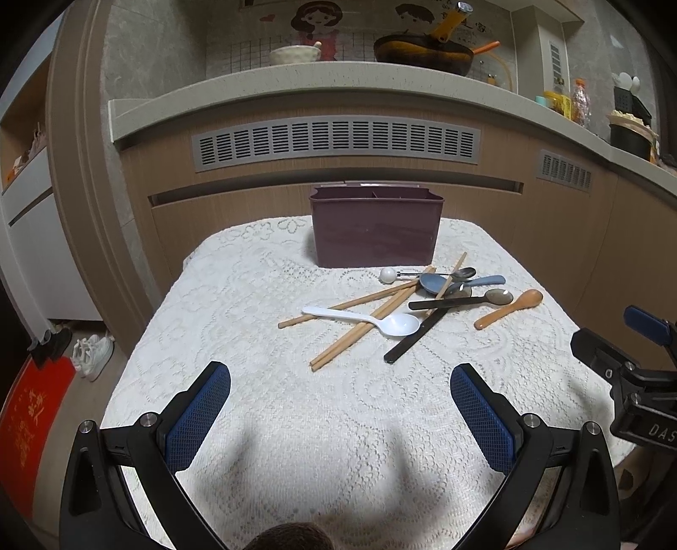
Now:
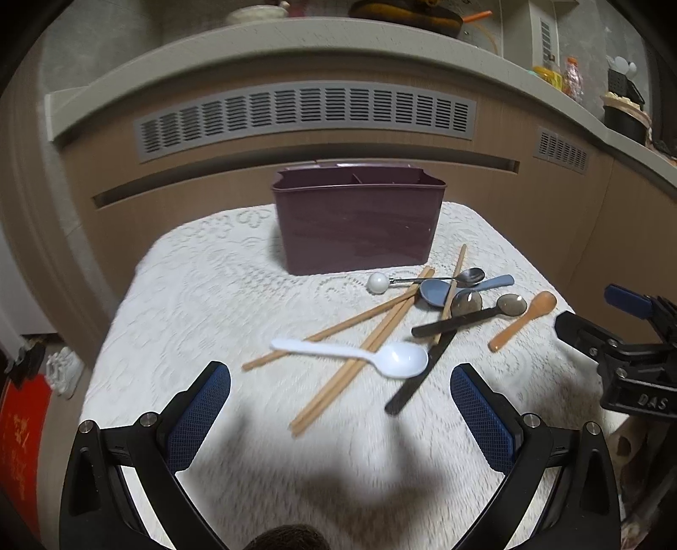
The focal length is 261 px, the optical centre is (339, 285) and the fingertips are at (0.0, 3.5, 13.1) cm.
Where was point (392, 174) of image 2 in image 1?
[403, 192]
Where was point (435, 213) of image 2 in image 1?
[435, 224]
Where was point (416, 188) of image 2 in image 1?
[419, 202]
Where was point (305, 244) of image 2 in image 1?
[333, 247]
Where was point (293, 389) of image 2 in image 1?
[316, 341]
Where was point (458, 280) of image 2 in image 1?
[453, 276]
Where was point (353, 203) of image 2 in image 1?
[370, 214]
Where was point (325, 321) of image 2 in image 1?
[345, 299]
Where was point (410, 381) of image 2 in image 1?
[405, 340]
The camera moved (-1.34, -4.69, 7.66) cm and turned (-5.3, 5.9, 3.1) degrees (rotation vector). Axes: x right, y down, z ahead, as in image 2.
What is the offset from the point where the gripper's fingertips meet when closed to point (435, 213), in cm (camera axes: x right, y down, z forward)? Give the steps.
Match in image 1: (435, 224)
Lens distortion: small
With the camera's turn undone = (435, 224) rotated by (5.3, -5.9, -3.1) degrees = (404, 196)
Disparity in x = 404 - 435 = -31 px
Pixels from centre = 404 - 339 = 65 px
Depth = (focal length * move right - pixels from centre * move ahead) / disparity = (261 * (-1.34) - 65 * 7.66) / (-31) = (-349.74 - 497.9) / (-31) = -847.64 / (-31) = 27.3 cm
Right of the camera ~ 10.9 cm
Down from the camera ~ -8.3 cm
Offset = (right, down, depth) - fingertips = (10.9, -8.3, 27.3) - (0.0, 3.5, 13.1) = (10.9, -11.8, 14.2) cm
Would the fingertips close on that exact spot? no
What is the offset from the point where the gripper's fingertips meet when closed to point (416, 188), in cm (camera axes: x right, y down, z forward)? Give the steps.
Match in image 1: (419, 202)
Lens distortion: small
With the camera's turn undone = (419, 202) rotated by (5.3, -5.9, -3.1) degrees = (387, 173)
Disparity in x = 387 - 416 = -29 px
Pixels from centre = 387 - 339 = 48 px
Depth = (focal length * move right - pixels from centre * move ahead) / disparity = (261 * (-1.34) - 48 * 7.66) / (-29) = (-349.74 - 367.68) / (-29) = -717.42 / (-29) = 24.7 cm
Right of the camera ~ 8.0 cm
Down from the camera ~ -10.1 cm
Offset = (right, down, depth) - fingertips = (8.0, -10.1, 24.7) - (0.0, 3.5, 13.1) = (8.0, -13.6, 11.6) cm
Would the fingertips close on that exact spot? no
